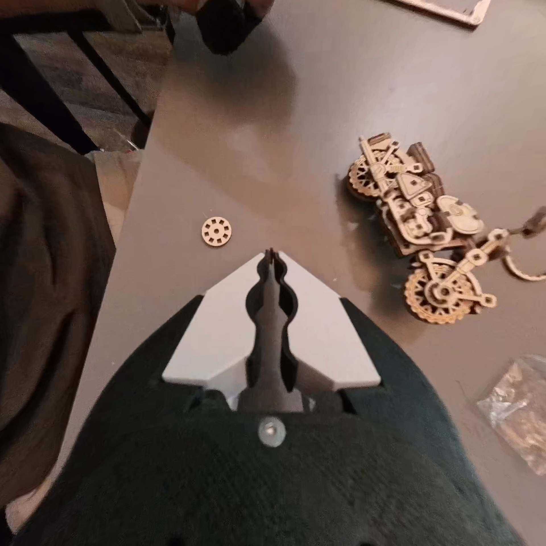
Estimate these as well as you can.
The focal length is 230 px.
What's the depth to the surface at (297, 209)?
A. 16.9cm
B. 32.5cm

A.

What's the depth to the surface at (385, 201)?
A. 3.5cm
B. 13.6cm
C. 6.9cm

B.

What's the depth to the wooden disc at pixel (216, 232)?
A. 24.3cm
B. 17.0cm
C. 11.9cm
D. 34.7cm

B.

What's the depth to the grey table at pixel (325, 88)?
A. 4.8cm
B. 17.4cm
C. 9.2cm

B.

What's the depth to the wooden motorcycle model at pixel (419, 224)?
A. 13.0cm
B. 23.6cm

A.

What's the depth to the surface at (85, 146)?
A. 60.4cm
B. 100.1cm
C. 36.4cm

C.

